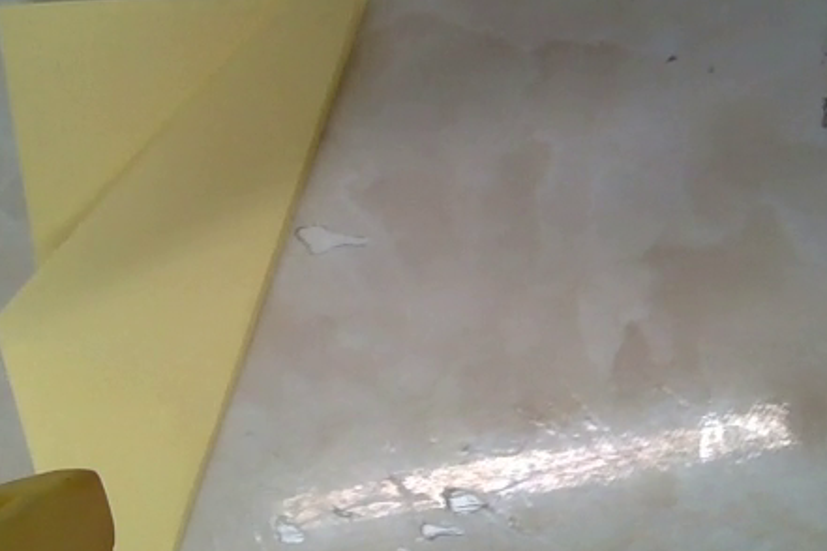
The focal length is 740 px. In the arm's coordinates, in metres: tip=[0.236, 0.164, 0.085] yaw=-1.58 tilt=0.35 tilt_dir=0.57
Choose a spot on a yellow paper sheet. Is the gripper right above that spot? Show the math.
Yellow paper sheet: at (124, 336)
Where the gripper would land: (537, 332)
Gap right in the picture ≈ -0.095 m
Gap up in the picture ≈ -0.002 m
Picture right, in the arm's axes = (cos(yaw), sin(yaw)) = (cos(-1.58), sin(-1.58)) = (-0.009, -1.000)
Picture up, in the arm's axes = (-sin(yaw), cos(yaw)) = (1.000, -0.009)
Move = gap right · picture right + gap up · picture up = -0.095 · (-0.009, -1.000) + (-0.002) · (1.000, -0.009) = (-0.001, 0.095) m
Goal = tip + move = (0.236, 0.164) + (-0.001, 0.095) = (0.235, 0.259) m
Distance to move = √((-0.001)² + 0.095²) = 0.095 m
Lined up (within 0.02 m)? 0.095 ≥ 0.02, so no
